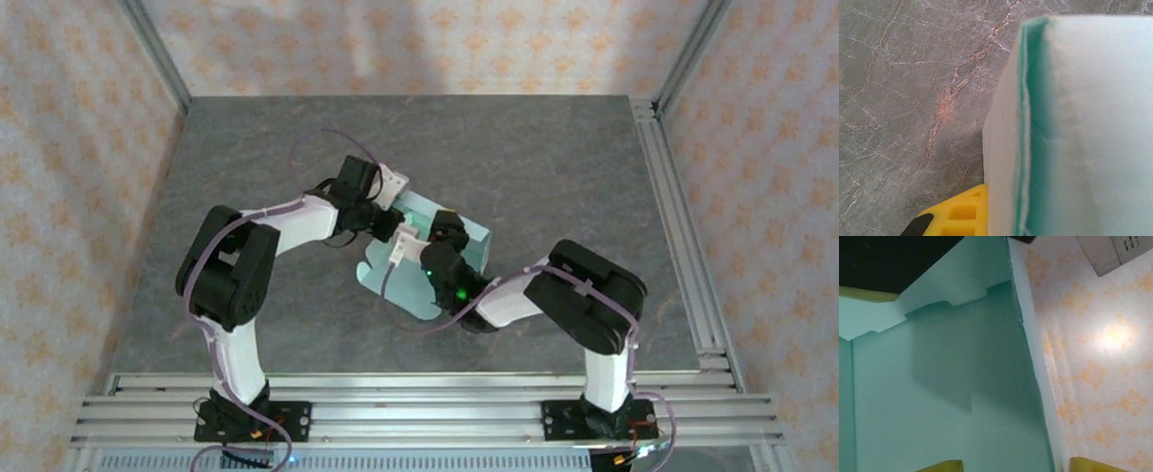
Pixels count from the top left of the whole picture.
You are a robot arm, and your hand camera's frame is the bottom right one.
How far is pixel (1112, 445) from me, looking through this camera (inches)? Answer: about 21.5 in
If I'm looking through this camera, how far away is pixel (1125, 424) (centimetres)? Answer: about 52.0 cm
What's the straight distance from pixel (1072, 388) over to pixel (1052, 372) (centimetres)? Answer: about 5.0 cm
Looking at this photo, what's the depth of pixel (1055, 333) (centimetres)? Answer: about 50.0 cm
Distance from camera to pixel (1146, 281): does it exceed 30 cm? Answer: yes
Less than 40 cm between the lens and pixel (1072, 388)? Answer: no
